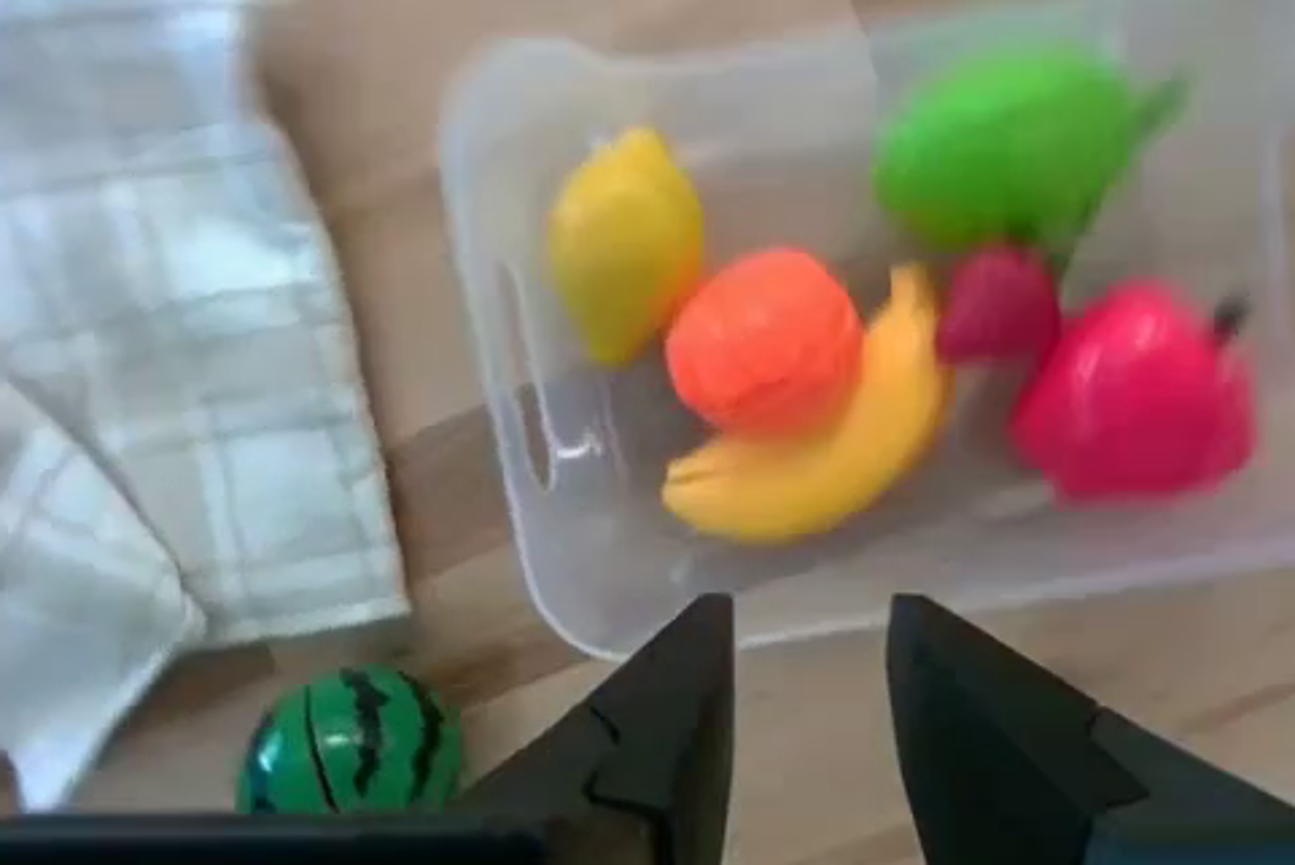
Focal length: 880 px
| camera-to-red fruit located at [1132, 424] distance | 0.226 meters |
| the red fruit located at [1132, 424] - width | 0.058 meters |
| the green fruit located at [354, 745] camera range | 0.238 meters |
